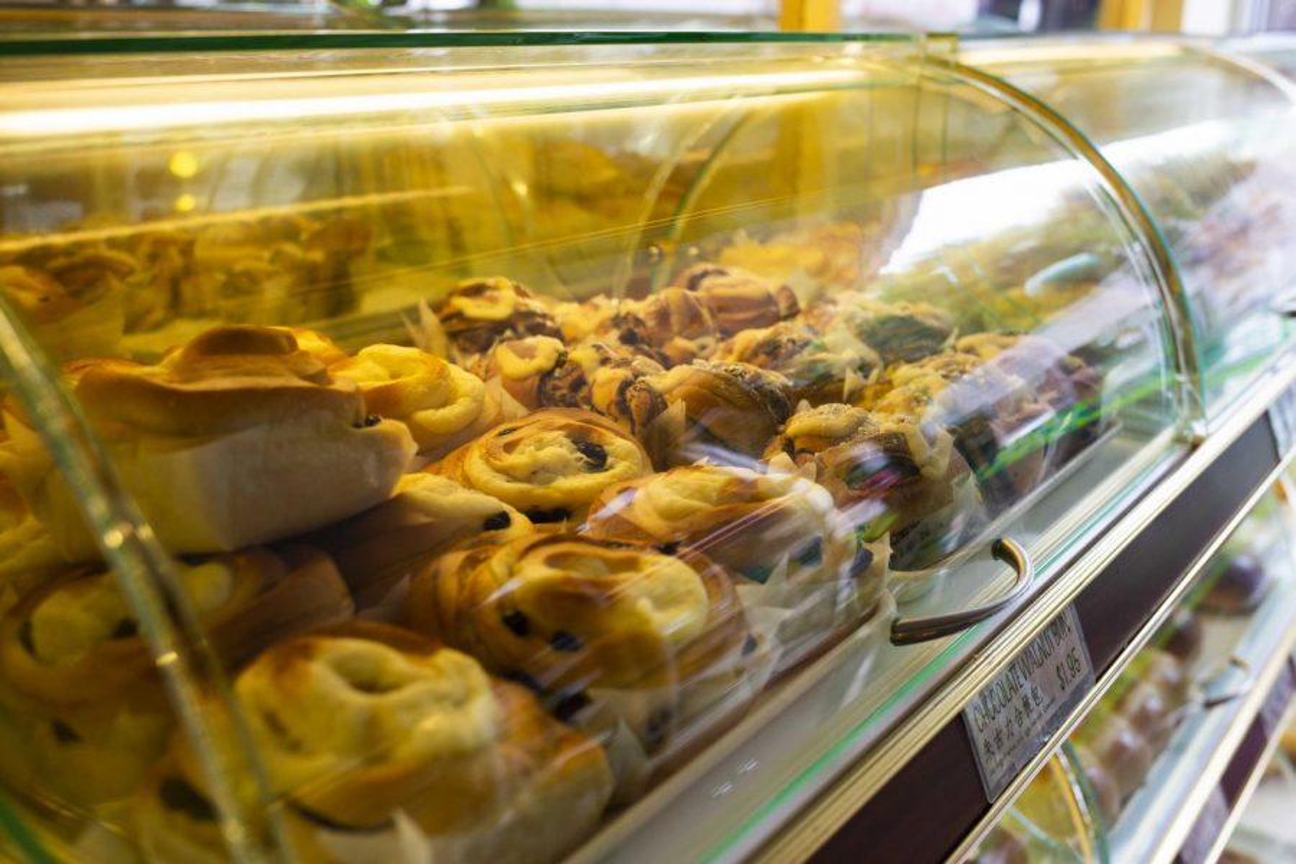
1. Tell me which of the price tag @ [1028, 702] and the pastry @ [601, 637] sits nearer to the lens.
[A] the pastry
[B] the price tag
[A]
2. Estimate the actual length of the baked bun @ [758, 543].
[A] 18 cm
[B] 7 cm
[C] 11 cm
[C]
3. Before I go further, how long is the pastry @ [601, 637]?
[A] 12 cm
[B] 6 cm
[A]
